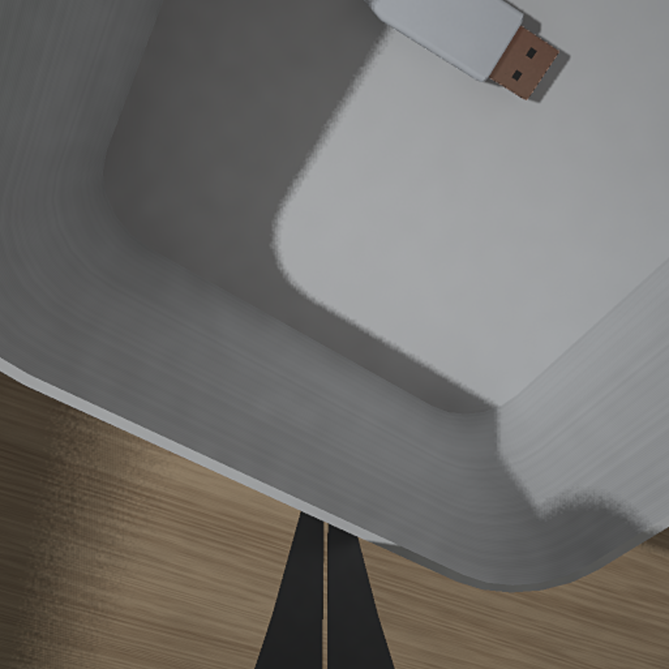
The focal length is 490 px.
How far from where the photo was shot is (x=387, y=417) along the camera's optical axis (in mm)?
159

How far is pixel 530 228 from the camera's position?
144 mm

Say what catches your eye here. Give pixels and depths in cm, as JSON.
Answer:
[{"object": "plug", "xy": [459, 22], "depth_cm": 11.0}, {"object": "bin", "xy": [355, 244], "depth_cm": 14.9}]

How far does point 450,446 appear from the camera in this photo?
6.56 inches

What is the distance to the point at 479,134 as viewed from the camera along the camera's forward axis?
0.430ft

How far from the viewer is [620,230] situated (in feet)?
0.47

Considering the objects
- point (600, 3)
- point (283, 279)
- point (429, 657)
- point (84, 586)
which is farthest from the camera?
point (429, 657)

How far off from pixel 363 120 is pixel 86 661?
13.73 inches

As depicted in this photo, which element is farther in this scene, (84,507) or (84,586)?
(84,586)

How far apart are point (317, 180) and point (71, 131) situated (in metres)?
0.06

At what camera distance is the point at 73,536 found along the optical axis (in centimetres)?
23.8

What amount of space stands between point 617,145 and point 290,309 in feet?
0.34

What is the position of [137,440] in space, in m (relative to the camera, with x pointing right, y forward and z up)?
(-0.080, 0.202, -0.043)

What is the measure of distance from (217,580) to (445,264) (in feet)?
0.66

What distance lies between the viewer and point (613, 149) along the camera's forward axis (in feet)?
0.43

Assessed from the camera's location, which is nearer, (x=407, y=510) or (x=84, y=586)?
(x=407, y=510)

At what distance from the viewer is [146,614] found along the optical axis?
0.27 meters

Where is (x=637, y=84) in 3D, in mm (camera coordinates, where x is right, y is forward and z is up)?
(76, 123, 63)
